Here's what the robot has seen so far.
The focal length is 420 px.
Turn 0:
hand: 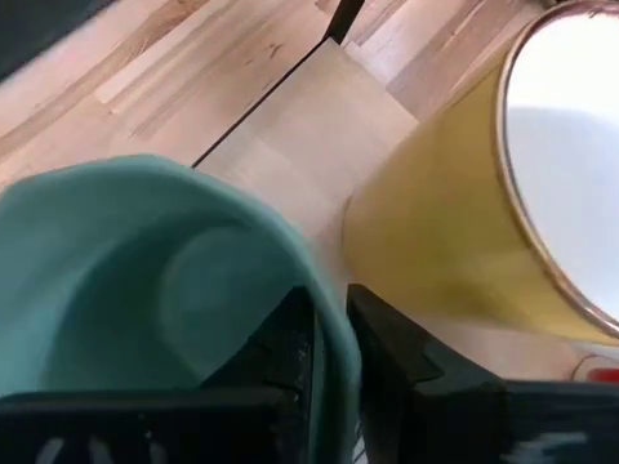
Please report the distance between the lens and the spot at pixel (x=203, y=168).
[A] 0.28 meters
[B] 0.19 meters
B
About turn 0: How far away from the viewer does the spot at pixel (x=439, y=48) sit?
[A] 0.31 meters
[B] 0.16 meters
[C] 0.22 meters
A
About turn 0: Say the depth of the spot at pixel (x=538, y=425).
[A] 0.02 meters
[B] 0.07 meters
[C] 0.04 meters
C
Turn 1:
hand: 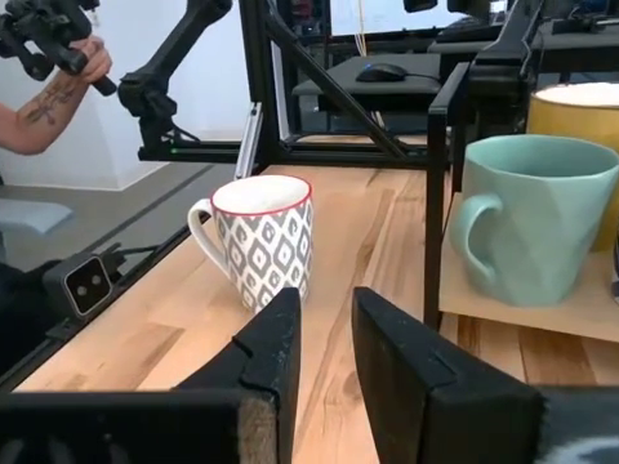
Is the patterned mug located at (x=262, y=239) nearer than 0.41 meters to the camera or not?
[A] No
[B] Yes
B
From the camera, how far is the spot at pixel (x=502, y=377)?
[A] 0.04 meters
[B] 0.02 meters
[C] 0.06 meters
C
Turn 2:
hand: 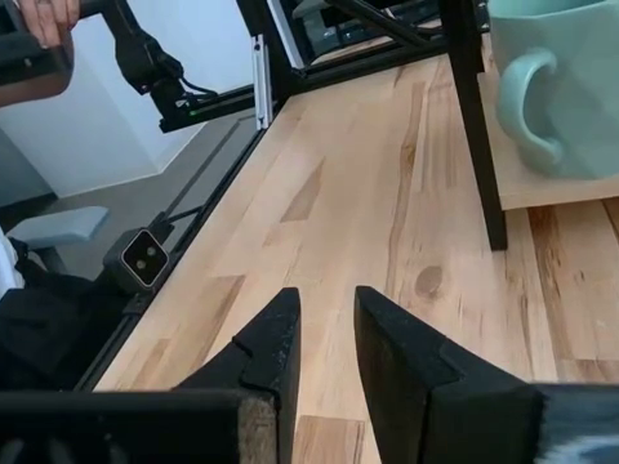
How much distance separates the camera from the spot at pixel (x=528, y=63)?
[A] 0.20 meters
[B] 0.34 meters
A
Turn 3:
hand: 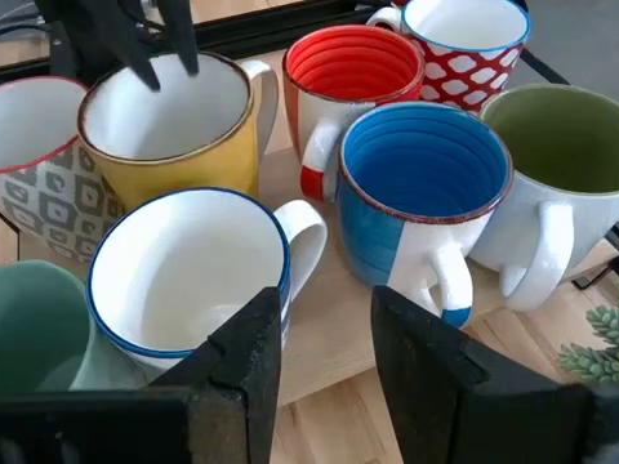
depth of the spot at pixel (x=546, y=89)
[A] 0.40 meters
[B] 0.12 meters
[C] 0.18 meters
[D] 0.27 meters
D
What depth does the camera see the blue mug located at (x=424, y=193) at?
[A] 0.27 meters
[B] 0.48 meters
A
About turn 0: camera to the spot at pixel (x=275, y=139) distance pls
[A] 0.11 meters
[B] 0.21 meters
B
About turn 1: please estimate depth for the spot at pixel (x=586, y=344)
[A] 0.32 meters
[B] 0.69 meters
A
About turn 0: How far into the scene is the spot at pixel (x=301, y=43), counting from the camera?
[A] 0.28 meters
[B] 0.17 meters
A
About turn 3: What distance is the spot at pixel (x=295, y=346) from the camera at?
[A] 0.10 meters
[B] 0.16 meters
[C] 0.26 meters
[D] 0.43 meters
C
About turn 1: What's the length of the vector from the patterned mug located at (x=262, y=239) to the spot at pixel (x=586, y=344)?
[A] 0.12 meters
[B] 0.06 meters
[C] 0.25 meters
C
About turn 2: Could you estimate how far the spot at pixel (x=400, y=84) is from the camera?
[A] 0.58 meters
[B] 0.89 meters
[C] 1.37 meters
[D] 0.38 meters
A
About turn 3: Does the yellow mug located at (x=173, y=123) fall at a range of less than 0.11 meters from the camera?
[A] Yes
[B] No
B
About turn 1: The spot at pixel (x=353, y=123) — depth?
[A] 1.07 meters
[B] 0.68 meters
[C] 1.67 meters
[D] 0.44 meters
B
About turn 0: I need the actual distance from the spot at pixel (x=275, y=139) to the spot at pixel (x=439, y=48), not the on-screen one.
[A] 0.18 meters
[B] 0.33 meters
A
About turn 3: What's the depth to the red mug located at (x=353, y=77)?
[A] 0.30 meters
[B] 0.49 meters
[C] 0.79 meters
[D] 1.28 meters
A
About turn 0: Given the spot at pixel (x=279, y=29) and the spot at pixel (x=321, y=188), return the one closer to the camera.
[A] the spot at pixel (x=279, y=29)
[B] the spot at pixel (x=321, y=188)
B
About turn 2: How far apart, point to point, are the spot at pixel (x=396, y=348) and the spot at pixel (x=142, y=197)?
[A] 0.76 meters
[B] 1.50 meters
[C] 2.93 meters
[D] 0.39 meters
C
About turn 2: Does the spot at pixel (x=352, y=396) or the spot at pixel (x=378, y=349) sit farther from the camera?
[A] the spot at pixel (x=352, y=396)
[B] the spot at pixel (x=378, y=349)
A
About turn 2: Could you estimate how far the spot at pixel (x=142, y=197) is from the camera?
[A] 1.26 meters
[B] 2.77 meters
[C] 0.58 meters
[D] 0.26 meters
B
